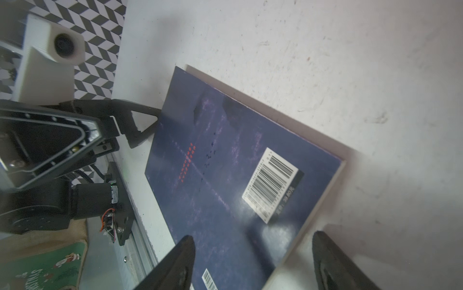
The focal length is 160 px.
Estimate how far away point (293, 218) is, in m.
0.093
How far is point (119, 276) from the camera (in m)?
0.300
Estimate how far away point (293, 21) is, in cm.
11.5
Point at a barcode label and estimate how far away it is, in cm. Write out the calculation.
Location: (271, 184)
Endpoints: (253, 209), (283, 158)
Apparent size = √((283 − 253)² + (209 − 158)²) = 59 px
Real size ≈ 3.8 cm
Depth = focal length × real size / apparent size = 160 × 3.8 / 59 = 10.3 cm
